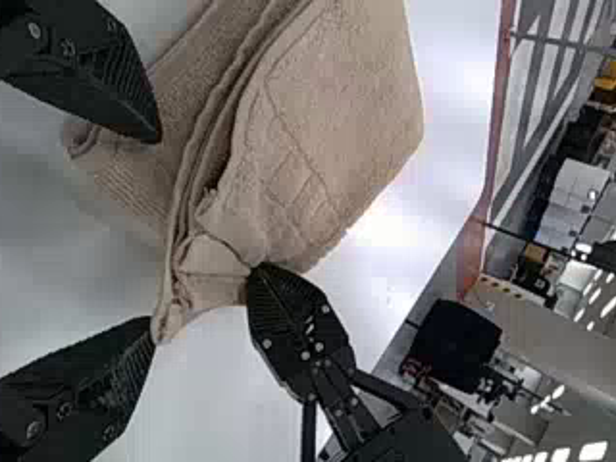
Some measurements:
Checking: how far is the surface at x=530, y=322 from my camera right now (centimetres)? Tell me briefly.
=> The depth of the surface at x=530, y=322 is 610.0 centimetres.
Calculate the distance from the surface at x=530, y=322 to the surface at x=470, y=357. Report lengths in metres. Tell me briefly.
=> The distance of the surface at x=530, y=322 from the surface at x=470, y=357 is about 2.346 metres.
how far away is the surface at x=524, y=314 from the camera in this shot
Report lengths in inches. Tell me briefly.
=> The distance from the camera to the surface at x=524, y=314 is 243.3 inches.
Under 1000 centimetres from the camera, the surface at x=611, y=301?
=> yes
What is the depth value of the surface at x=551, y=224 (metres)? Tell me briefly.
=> Along the camera's viewing axis, the surface at x=551, y=224 is 8.756 metres out.
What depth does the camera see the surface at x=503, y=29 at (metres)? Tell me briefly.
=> From the lens, the surface at x=503, y=29 is about 2.940 metres away.
